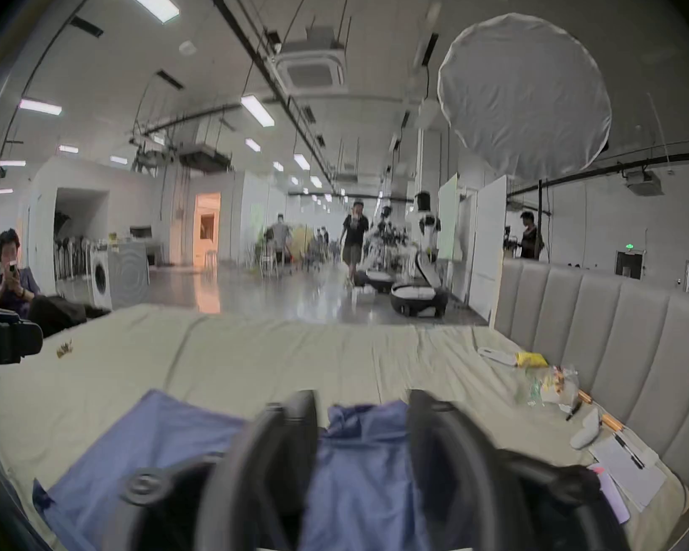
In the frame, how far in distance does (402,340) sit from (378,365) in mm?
221

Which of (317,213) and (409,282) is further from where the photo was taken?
(317,213)

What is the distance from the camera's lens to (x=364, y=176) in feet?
21.274

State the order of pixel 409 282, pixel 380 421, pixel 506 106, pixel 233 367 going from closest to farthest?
1. pixel 380 421
2. pixel 233 367
3. pixel 506 106
4. pixel 409 282

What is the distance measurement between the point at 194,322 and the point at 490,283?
3.121 meters

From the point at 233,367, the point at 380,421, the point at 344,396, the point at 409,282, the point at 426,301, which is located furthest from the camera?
the point at 409,282

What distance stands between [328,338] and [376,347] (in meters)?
0.162

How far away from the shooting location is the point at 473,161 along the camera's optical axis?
4839 mm

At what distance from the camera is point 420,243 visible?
2.784m

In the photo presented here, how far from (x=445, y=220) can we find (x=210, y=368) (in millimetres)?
2968

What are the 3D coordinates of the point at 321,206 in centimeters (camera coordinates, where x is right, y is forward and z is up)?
(-65.6, 658.6, 196.1)

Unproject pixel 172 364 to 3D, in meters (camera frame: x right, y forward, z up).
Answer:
(-0.443, 0.479, -0.214)

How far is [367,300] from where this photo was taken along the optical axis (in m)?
3.354

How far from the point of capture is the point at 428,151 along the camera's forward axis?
186.03 inches

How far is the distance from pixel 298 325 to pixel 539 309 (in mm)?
914

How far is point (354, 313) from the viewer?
275.0 centimetres

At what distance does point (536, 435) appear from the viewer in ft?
1.017

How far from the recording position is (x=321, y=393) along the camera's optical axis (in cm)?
48.5

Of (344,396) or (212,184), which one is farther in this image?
(212,184)

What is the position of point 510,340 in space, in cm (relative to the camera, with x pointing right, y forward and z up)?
(72.0, 84.7, -27.5)

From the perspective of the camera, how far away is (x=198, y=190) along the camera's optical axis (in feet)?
18.696

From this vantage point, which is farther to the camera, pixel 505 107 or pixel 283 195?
pixel 283 195

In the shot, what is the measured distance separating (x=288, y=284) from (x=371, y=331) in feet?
10.358
